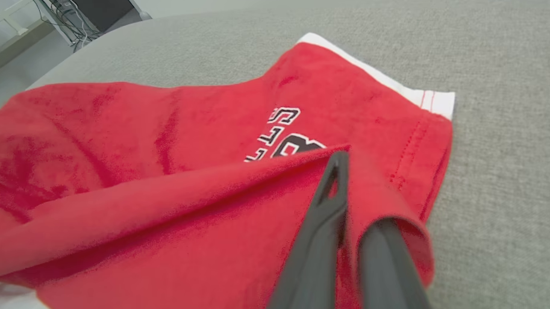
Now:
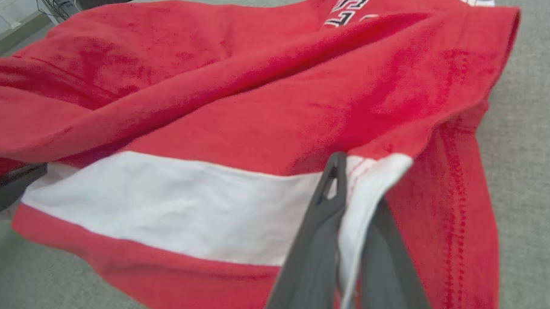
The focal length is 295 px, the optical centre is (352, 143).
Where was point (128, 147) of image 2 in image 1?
[34, 300]
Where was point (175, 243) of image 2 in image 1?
out of view
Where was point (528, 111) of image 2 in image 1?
[468, 268]
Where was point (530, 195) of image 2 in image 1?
out of view
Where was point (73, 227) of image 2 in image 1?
out of view
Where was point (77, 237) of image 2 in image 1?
out of view
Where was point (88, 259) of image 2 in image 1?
out of view
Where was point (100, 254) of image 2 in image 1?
out of view
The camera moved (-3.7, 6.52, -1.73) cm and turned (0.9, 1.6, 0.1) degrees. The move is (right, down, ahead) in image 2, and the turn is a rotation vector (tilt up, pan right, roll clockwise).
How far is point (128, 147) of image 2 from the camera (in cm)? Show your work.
In image 1: (34, 300)
Lens distortion: too large to triangulate
Depth ≈ 12.6 cm
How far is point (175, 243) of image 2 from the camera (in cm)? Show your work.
In image 1: out of view, so can't triangulate
Depth ≈ 10.9 cm
